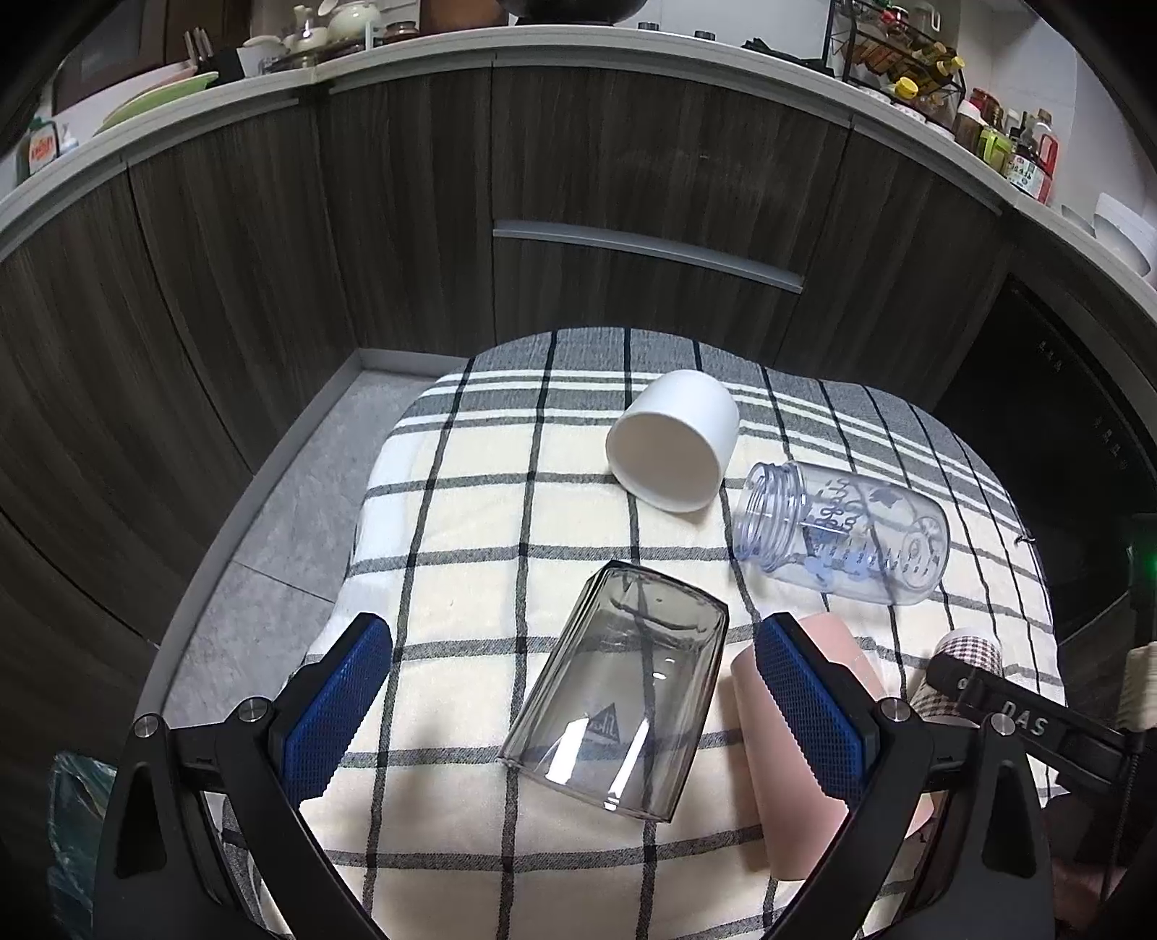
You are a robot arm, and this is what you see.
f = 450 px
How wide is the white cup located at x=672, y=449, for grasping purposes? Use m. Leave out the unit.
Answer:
0.061
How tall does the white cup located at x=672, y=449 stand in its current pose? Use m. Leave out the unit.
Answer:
0.066
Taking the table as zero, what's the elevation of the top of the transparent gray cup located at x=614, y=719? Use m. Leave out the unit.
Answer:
0.053
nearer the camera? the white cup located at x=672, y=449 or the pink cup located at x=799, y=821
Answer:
pink cup
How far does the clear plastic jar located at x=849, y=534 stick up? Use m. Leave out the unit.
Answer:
0.066
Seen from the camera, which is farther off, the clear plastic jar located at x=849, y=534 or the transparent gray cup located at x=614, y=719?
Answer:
clear plastic jar
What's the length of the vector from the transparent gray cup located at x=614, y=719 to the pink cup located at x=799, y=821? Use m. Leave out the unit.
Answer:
0.087
